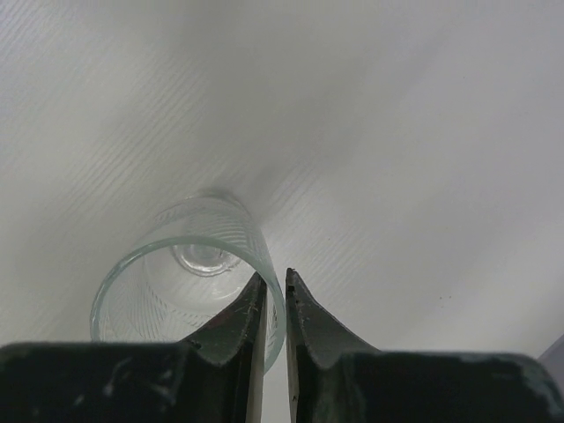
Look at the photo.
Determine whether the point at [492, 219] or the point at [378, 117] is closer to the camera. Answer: From the camera's viewpoint, the closer of the point at [492, 219] and the point at [378, 117] is the point at [378, 117].
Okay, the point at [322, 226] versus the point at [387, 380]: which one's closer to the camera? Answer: Between the point at [322, 226] and the point at [387, 380], the one closer to the camera is the point at [387, 380].
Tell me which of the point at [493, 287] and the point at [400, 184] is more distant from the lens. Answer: Given the point at [493, 287] and the point at [400, 184], the farther one from the lens is the point at [493, 287].
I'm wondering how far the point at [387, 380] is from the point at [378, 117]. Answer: The vector from the point at [378, 117] to the point at [387, 380] has a length of 20.1 cm.
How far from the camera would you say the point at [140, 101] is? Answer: Measured from the camera, the point at [140, 101] is 19.0 cm away.
